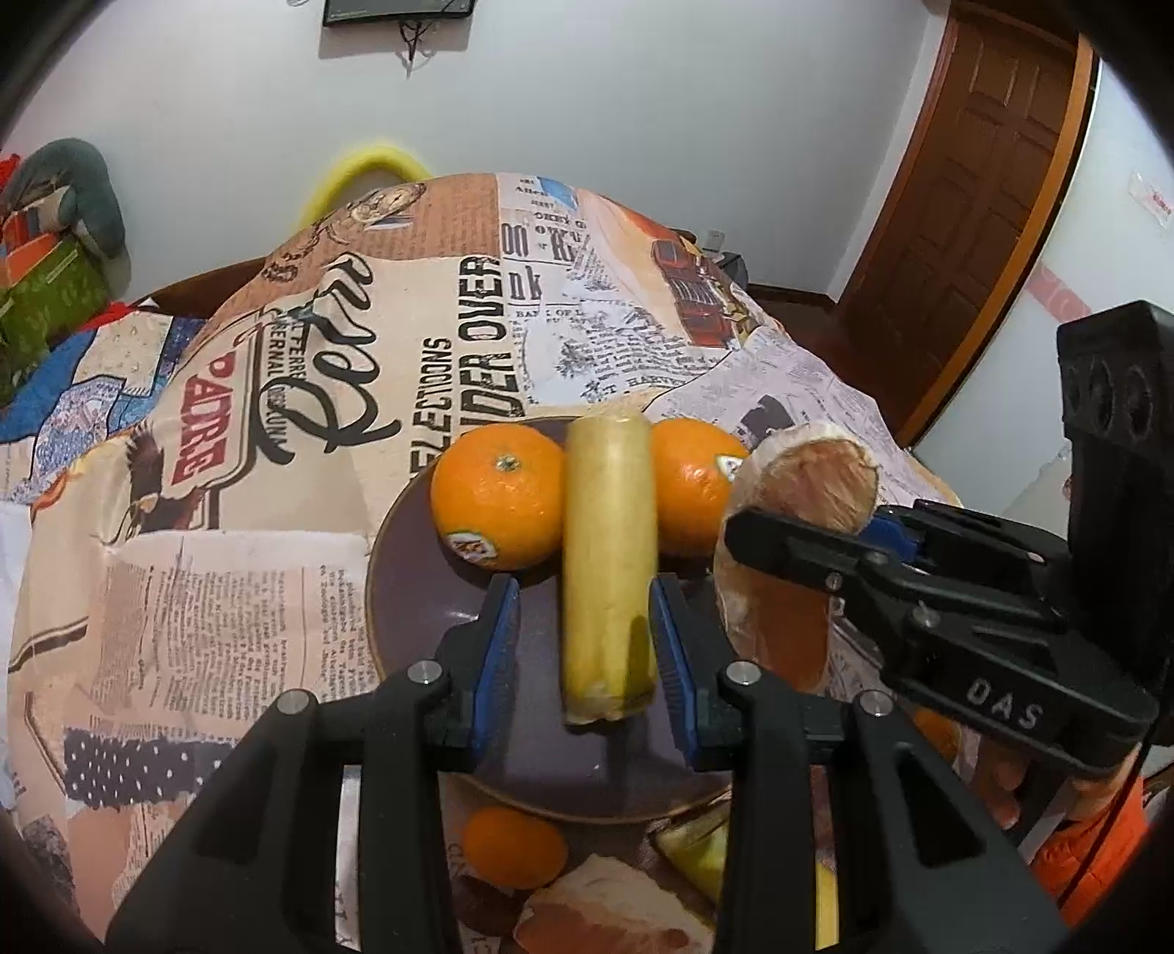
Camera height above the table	17.2 centimetres
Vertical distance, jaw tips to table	5.5 centimetres
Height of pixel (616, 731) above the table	0.0 centimetres
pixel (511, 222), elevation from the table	1.9 centimetres
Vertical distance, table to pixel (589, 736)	0.0 centimetres
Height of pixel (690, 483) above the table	5.2 centimetres
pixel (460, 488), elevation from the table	4.0 centimetres
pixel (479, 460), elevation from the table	4.5 centimetres
